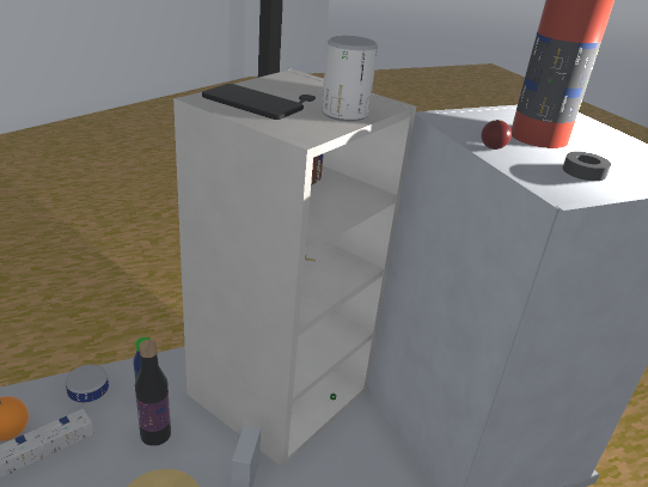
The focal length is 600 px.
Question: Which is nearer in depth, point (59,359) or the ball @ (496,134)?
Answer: the ball @ (496,134)

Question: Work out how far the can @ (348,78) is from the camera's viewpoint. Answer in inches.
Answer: around 34.2 inches

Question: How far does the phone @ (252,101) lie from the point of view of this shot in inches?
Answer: around 36.4 inches

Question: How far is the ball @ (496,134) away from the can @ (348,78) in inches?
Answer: around 9.0 inches

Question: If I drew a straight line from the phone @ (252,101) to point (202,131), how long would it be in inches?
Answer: around 3.6 inches

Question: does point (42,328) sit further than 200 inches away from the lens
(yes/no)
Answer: no

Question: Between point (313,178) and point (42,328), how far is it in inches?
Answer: around 69.3 inches

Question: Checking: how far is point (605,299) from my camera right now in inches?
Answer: around 34.6 inches

